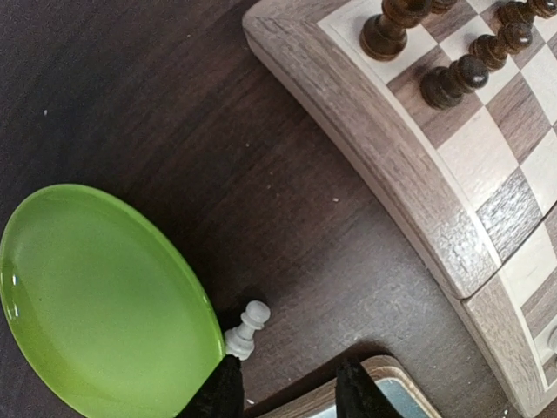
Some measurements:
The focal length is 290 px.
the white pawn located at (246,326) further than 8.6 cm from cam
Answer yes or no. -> yes
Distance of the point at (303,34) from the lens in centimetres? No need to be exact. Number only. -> 9
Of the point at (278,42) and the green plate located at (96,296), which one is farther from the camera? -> green plate located at (96,296)
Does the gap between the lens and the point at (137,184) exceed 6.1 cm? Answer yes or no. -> yes
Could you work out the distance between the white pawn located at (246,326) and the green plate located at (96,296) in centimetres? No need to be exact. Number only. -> 8
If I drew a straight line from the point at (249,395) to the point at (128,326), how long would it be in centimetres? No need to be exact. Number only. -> 8
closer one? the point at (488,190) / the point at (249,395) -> point at (488,190)
